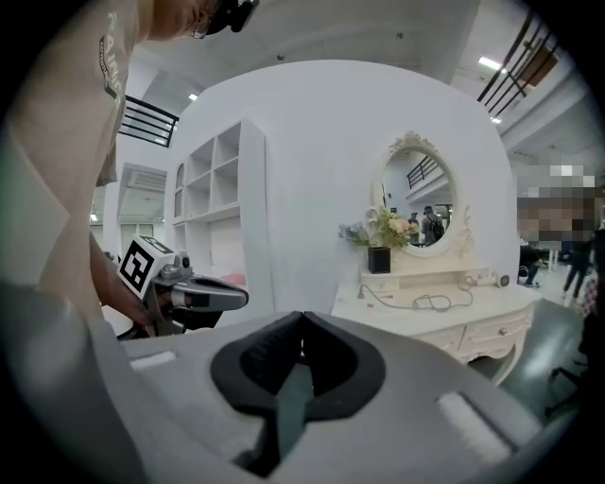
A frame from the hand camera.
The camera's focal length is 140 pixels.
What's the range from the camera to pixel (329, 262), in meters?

About 0.892 meters

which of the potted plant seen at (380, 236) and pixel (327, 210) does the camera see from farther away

Pixel (327, 210)

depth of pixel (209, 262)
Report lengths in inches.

About 50.0 inches

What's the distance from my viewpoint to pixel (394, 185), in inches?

About 28.7 inches

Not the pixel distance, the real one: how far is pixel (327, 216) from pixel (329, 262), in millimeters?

About 293 millimeters

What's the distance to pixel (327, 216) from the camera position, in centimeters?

About 88.2 centimeters

